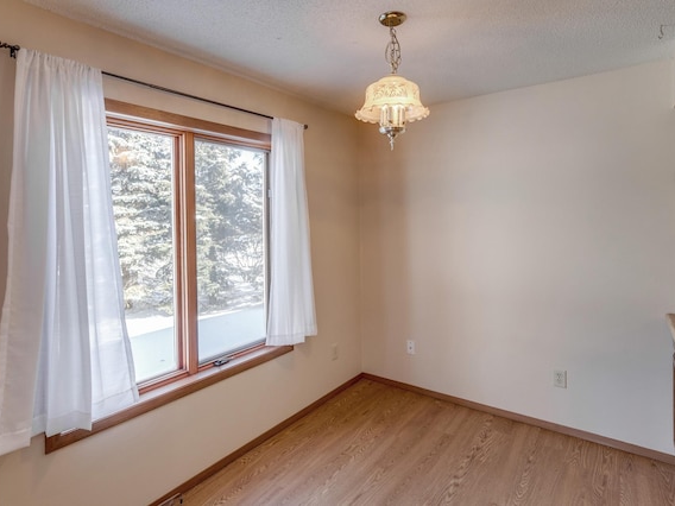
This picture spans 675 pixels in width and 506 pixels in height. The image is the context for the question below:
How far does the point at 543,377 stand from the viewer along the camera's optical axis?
286cm

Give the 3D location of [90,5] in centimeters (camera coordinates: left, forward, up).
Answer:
(109, 170, 109)

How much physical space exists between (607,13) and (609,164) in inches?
40.8

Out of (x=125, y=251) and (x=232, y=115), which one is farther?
(x=232, y=115)

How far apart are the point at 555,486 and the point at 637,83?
2508mm

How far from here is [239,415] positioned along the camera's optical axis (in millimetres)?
2564

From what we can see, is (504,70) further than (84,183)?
Yes

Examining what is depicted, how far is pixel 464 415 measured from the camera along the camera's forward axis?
3087 millimetres

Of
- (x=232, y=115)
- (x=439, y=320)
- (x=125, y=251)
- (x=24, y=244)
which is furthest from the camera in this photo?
(x=439, y=320)

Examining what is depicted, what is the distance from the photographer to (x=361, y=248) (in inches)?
147

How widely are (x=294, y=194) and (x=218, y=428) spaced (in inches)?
64.3

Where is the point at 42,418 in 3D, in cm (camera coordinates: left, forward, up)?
(125, 163, -70)

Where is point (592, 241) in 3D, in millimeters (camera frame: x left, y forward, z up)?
(-1732, 2620, 77)

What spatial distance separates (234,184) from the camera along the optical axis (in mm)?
2625

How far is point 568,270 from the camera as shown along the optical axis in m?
2.72

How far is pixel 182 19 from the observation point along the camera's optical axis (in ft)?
6.03

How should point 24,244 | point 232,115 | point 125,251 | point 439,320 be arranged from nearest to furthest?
1. point 24,244
2. point 125,251
3. point 232,115
4. point 439,320

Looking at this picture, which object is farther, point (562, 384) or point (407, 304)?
point (407, 304)

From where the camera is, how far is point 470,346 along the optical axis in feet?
10.4

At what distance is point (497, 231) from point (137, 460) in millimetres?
2782

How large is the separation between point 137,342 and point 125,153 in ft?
3.37

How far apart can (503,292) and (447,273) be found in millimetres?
464

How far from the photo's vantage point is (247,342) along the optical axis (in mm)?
2781
